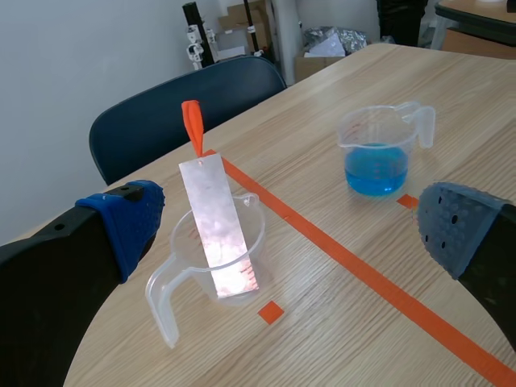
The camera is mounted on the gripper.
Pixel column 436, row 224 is 0.216 m above the tabletop.
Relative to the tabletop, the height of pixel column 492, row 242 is 0.228 m.
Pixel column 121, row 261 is 0.231 m above the tabletop.
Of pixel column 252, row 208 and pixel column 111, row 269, pixel column 252, row 208 is lower.
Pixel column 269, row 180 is 0.000 m above the tabletop.
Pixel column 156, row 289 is 0.075 m above the tabletop.
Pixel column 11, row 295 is 0.256 m above the tabletop.
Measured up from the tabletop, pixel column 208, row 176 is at 0.111 m.
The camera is 0.299 m above the tabletop.
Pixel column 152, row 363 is 0.000 m above the tabletop.
